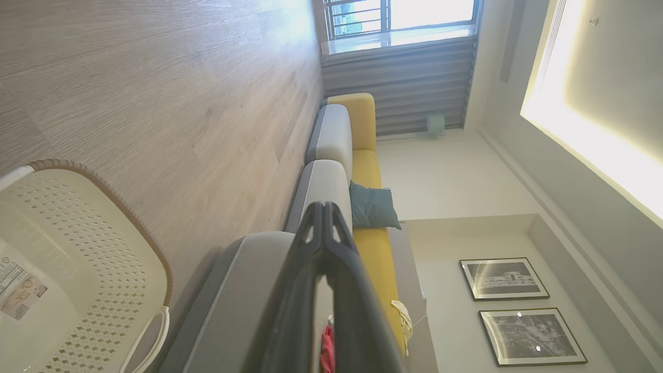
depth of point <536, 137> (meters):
2.79
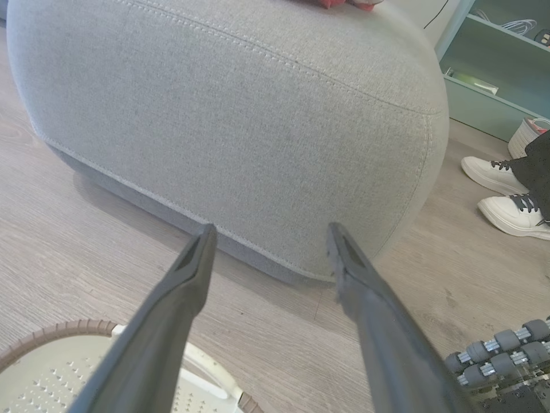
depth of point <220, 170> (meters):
0.30
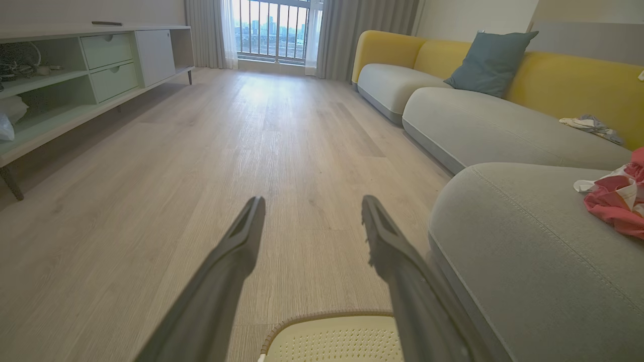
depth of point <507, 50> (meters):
1.50
